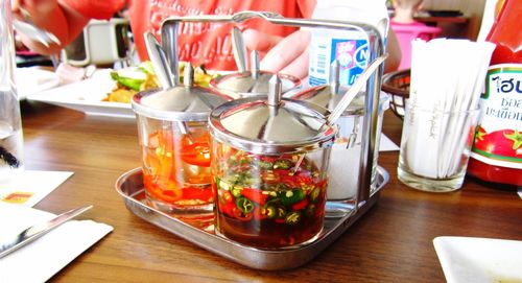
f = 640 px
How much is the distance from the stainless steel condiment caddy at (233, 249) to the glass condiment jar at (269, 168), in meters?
0.053 m
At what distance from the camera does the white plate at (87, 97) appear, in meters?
0.695 m
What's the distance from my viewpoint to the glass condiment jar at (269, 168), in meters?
0.368 m
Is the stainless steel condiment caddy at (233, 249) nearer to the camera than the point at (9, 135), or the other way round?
the stainless steel condiment caddy at (233, 249)
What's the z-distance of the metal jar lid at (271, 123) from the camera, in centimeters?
36.3 cm
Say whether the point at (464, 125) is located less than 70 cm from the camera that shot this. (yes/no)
yes
